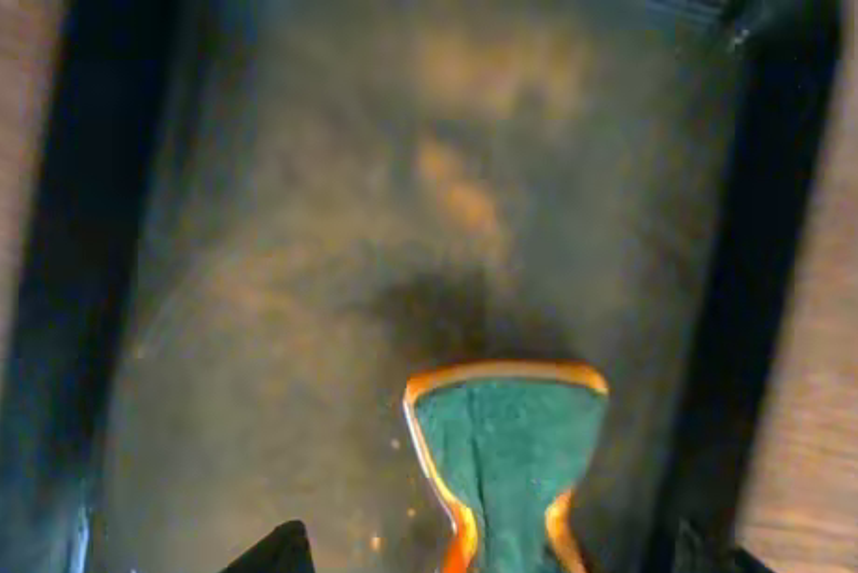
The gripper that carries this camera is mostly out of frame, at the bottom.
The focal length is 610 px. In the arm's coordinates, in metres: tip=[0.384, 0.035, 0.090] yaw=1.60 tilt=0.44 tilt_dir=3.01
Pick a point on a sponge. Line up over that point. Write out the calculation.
Sponge: pixel (506, 465)
Going straight down, the gripper lands at: (477, 462)
Offset right in the image ≈ 0.007 m
Offset up in the image ≈ 0.000 m
Image right, in the arm's axes = (cos(yaw), sin(yaw)) = (cos(1.60), sin(1.60)) = (-0.029, 1.000)
Image up, in the arm's axes = (-sin(yaw), cos(yaw)) = (-1.000, -0.029)
Move = offset right × image right + offset up × image up = 0.007 × (-0.029, 1.000) + 0.000 × (-1.000, -0.029) = (0.000, 0.007) m
Goal = tip + move = (0.384, 0.035) + (0.000, 0.007) = (0.384, 0.042) m
Distance to move = √(0.000² + 0.007²) = 0.007 m
Lined up before moving (within 0.02 m)? 0.007 < 0.02, so yes
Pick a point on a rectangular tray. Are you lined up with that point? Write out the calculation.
Rectangular tray: pixel (273, 280)
Going straight down, the gripper lands at: (477, 462)
Offset right in the image ≈ -0.061 m
Offset up in the image ≈ 0.049 m
Image right, in the arm's axes = (cos(yaw), sin(yaw)) = (cos(1.60), sin(1.60)) = (-0.029, 1.000)
Image up, in the arm's axes = (-sin(yaw), cos(yaw)) = (-1.000, -0.029)
Move = offset right × image right + offset up × image up = -0.061 × (-0.029, 1.000) + 0.049 × (-1.000, -0.029) = (-0.047, -0.062) m
Goal = tip + move = (0.384, 0.035) + (-0.047, -0.062) = (0.337, -0.027) m
Distance to move = √((-0.047)² + (-0.062)²) = 0.078 m
Lined up (within 0.02 m)? 0.078 ≥ 0.02, so no
